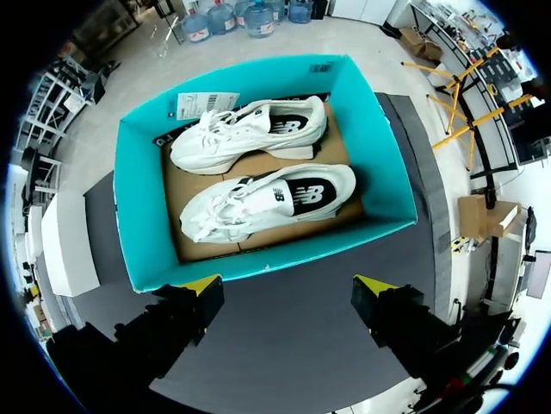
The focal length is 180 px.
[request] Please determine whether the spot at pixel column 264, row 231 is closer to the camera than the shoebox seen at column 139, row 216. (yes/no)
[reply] No
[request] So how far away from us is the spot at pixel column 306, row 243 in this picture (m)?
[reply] 0.268
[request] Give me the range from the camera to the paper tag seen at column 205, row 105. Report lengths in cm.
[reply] 25.5
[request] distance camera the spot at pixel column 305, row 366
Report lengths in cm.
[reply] 33.0
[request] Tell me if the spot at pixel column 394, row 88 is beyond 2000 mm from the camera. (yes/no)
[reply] No
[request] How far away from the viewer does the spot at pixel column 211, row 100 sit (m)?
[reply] 0.249
